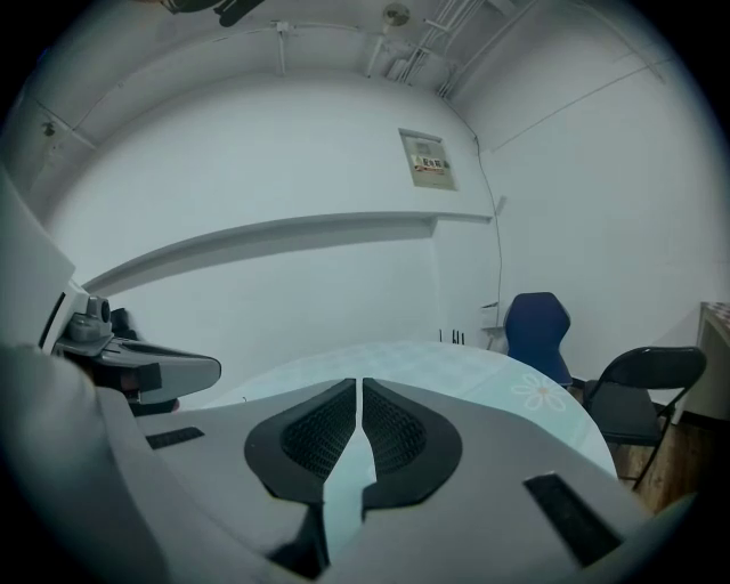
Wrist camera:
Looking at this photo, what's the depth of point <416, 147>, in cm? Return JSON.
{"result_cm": 107.7}
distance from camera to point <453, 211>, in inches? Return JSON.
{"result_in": 44.3}
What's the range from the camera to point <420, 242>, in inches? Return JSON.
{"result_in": 48.3}
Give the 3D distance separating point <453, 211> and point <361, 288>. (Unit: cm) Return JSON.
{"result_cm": 88.8}
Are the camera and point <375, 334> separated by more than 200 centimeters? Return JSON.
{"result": false}
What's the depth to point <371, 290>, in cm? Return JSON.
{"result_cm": 113.5}
